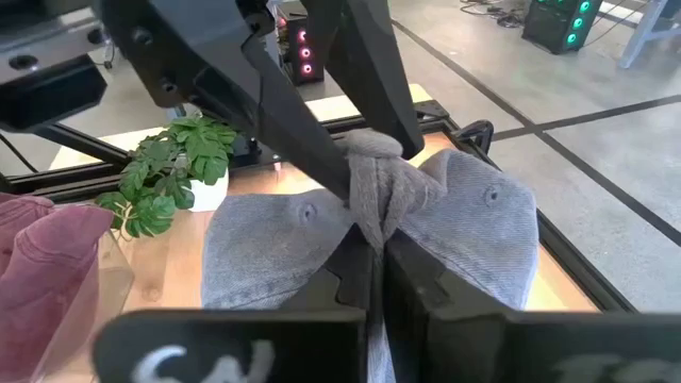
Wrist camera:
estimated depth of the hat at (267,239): 12.6 cm
